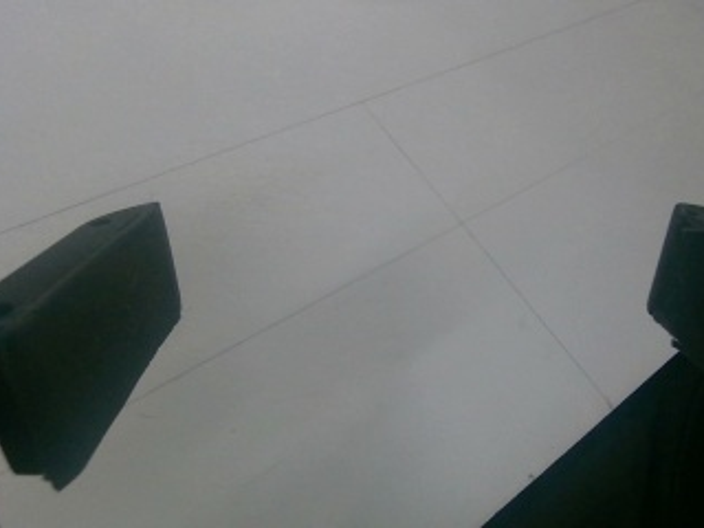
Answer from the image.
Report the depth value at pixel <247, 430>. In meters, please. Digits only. 0.178
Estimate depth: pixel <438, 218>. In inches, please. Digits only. 9.2
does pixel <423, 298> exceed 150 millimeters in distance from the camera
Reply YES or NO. YES
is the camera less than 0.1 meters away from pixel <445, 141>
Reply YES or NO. NO
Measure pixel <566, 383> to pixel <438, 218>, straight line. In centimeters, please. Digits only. 9.6
